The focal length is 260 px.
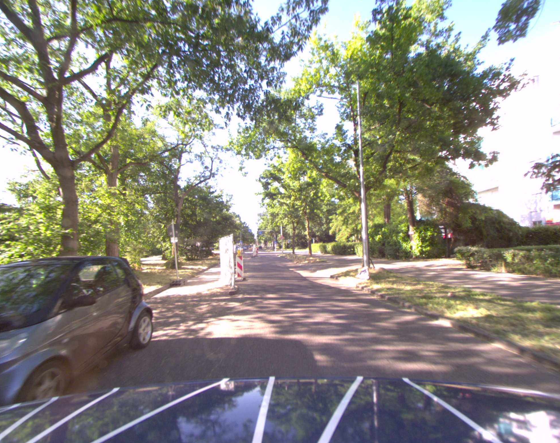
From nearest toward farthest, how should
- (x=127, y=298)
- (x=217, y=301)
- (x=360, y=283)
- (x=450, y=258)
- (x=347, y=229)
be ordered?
(x=127, y=298) < (x=217, y=301) < (x=360, y=283) < (x=450, y=258) < (x=347, y=229)

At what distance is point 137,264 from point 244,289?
966 cm

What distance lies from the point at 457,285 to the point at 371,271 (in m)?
3.60

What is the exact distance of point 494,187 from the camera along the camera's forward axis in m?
27.4

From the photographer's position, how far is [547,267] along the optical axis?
920 centimetres

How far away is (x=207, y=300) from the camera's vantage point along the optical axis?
27.1 feet

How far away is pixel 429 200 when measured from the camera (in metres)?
19.0

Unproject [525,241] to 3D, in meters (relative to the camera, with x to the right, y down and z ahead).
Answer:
(16.05, 1.37, 17.48)

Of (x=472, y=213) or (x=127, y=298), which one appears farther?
(x=472, y=213)

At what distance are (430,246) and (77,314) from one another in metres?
18.8

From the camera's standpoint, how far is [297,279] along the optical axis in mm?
12898

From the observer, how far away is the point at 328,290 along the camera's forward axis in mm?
9775

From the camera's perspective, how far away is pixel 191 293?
965cm

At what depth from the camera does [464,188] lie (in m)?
14.8

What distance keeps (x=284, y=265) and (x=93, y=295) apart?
1910 centimetres

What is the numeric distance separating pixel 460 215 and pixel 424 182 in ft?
13.5

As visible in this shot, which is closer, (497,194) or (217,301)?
(217,301)

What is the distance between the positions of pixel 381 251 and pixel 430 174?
318 inches

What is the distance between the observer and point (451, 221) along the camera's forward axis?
1672 cm

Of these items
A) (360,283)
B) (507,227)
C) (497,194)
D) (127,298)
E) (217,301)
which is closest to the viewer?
(127,298)

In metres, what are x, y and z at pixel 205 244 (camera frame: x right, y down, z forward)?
(-9.52, 2.95, 32.49)

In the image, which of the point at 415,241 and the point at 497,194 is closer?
the point at 415,241

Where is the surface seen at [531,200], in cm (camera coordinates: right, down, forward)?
(2102, -162, 2265)
